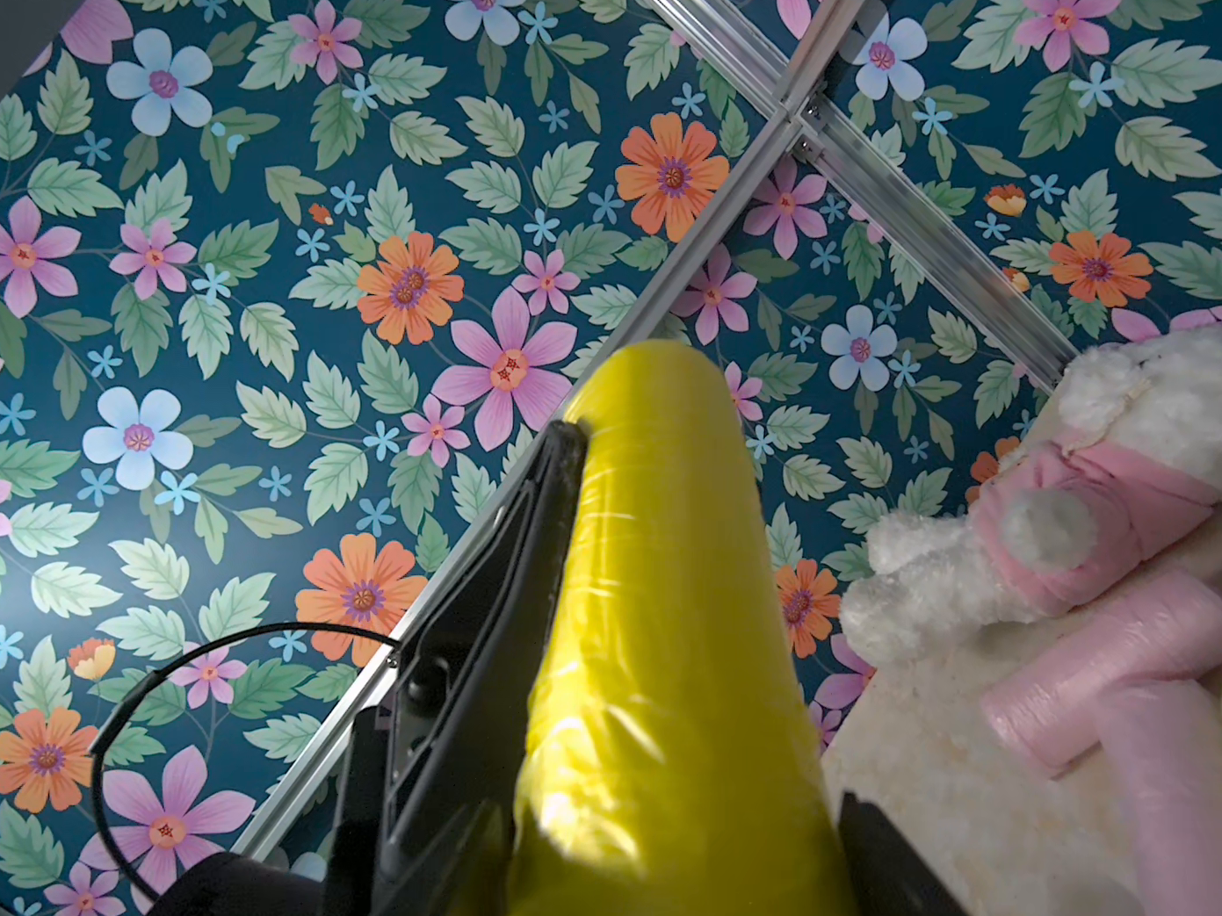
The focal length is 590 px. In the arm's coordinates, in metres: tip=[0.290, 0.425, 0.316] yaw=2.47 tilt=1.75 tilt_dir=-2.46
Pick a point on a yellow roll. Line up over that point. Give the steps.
Yellow roll: pixel (678, 897)
Going straight down, the gripper lands at: (654, 835)
Gap right in the image ≈ 0.010 m
Gap up in the image ≈ -0.023 m
Image right, in the arm's axes = (cos(yaw), sin(yaw)) = (cos(2.47), sin(2.47)) = (-0.783, 0.622)
Image up, in the arm's axes = (-sin(yaw), cos(yaw)) = (-0.622, -0.783)
Move = gap right · image right + gap up · image up = 0.010 · (-0.783, 0.622) + (-0.023) · (-0.622, -0.783) = (0.006, 0.024) m
New position = tip + move = (0.290, 0.425) + (0.006, 0.024) = (0.296, 0.449) m
Distance to move = √(0.006² + 0.024²) = 0.025 m
Lined up before the move (within 0.02 m)? 0.025 ≥ 0.02, so no
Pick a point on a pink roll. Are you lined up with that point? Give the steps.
Pink roll: pixel (1164, 631)
Going straight down, the gripper lands at: (654, 835)
Gap right in the image ≈ 0.132 m
Gap up in the image ≈ 0.225 m
Image right, in the arm's axes = (cos(yaw), sin(yaw)) = (cos(2.47), sin(2.47)) = (-0.783, 0.622)
Image up, in the arm's axes = (-sin(yaw), cos(yaw)) = (-0.622, -0.783)
Move = gap right · image right + gap up · image up = 0.132 · (-0.783, 0.622) + 0.225 · (-0.622, -0.783) = (-0.243, -0.094) m
New position = tip + move = (0.290, 0.425) + (-0.243, -0.094) = (0.047, 0.331) m
Distance to move = √((-0.243)² + (-0.094)²) = 0.261 m
Lined up (within 0.02 m)? 0.261 ≥ 0.02, so no
